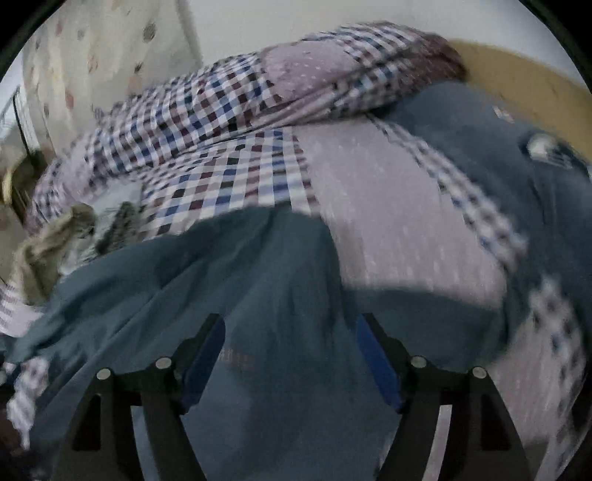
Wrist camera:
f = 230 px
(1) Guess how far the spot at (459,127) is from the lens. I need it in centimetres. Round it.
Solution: The camera is 36 centimetres from the spot at (459,127).
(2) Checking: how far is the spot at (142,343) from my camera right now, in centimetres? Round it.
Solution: 18 centimetres, roughly.
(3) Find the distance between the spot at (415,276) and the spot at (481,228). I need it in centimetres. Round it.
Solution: Best guess: 18 centimetres.
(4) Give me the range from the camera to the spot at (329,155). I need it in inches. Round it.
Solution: 17 inches from the camera.
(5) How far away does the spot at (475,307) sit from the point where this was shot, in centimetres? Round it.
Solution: Looks like 19 centimetres.
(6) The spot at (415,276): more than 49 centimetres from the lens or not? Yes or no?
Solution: No.
